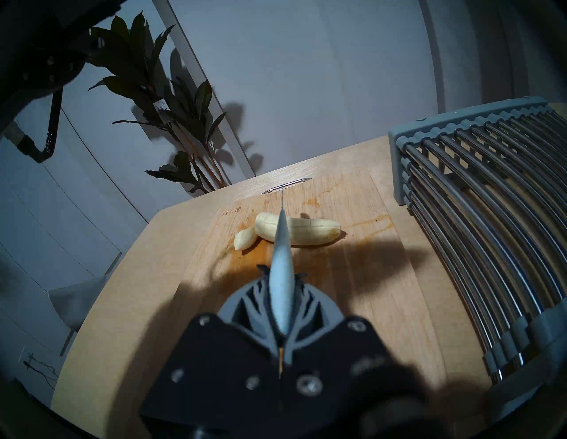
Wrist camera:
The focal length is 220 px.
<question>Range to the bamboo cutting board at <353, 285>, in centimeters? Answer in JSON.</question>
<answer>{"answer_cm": 17.7}</answer>
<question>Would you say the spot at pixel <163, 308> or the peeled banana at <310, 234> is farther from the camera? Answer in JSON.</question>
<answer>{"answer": "spot at pixel <163, 308>"}</answer>
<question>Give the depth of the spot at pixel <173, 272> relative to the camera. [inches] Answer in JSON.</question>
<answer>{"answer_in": 12.6}</answer>
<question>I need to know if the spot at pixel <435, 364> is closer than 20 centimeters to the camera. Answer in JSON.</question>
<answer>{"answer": true}</answer>
